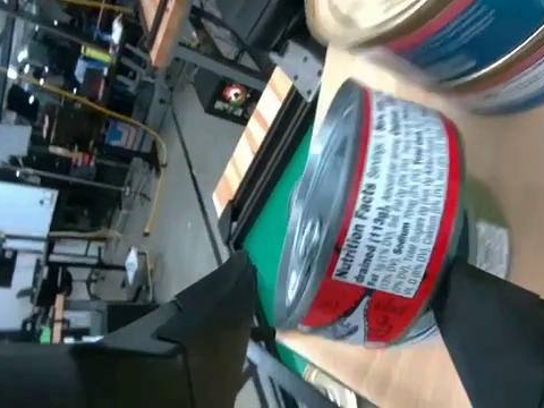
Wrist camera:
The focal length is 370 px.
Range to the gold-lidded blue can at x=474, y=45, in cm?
It's 10.8 cm away.
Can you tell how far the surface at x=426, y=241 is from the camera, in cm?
Around 8.9 cm.
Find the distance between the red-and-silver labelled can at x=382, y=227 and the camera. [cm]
Roughly 8.8 cm from the viewpoint.
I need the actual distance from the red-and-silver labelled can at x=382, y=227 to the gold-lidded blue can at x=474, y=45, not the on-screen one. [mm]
Around 68 mm.
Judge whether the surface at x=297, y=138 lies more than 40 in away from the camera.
Nope.
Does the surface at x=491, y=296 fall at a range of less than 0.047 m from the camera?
Nope.
